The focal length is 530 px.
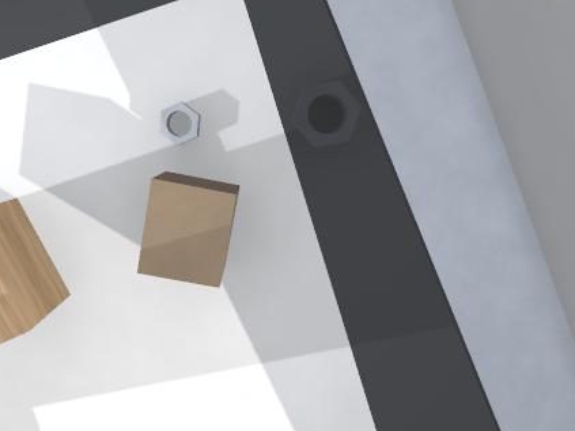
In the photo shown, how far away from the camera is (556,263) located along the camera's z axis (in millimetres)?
966

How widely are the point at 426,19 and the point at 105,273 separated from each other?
2.742 ft

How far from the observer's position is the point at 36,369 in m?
0.254

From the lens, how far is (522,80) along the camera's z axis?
2.651 feet

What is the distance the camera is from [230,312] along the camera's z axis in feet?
0.833

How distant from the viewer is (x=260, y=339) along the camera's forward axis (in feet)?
0.843

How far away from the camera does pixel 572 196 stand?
81.0cm

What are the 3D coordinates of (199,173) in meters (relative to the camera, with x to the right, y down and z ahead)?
(-0.041, -0.019, 0.242)

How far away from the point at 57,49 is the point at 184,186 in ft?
0.286

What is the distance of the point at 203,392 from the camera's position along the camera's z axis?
0.260 metres

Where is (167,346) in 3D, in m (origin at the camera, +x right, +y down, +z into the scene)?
(-0.058, 0.064, 0.255)

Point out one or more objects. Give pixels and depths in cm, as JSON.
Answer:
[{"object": "nut", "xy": [166, 123], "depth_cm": 22.9}, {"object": "block", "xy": [188, 229], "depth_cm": 21.3}]

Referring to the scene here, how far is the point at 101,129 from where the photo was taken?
0.777ft
